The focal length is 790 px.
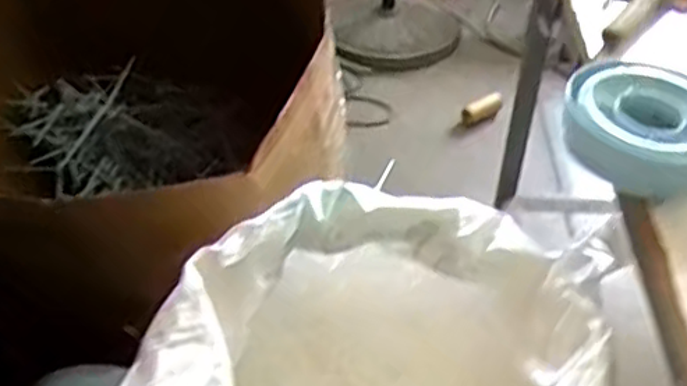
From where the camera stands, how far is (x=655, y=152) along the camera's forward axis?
701 millimetres

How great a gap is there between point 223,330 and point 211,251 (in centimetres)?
6.9

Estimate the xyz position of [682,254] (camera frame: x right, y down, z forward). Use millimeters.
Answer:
(276, 50, 638)

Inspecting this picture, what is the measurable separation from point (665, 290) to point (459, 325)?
0.191 m

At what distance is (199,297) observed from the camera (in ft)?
2.197

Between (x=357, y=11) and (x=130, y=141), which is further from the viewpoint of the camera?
(x=357, y=11)

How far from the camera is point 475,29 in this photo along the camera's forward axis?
2.075 metres

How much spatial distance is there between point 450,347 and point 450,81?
1.221 metres

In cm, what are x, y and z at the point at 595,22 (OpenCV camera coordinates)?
(29.8, -20.1, 92.1)

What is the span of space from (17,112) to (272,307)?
63.2 centimetres

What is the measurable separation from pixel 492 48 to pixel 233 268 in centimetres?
148.8

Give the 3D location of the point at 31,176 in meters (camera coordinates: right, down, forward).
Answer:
(-0.462, -0.025, 1.200)

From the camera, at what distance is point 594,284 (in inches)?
39.57

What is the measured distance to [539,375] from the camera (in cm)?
67.8

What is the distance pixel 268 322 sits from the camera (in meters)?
0.739

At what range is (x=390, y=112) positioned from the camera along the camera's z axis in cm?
182.8

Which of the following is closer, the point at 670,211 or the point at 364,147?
the point at 670,211

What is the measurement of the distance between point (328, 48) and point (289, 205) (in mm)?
257

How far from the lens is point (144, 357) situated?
2.143ft

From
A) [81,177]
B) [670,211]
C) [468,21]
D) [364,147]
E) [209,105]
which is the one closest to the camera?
[670,211]

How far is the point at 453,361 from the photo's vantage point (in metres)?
0.731

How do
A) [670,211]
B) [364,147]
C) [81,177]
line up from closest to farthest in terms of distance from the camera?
[670,211], [81,177], [364,147]

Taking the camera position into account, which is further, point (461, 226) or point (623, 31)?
point (623, 31)
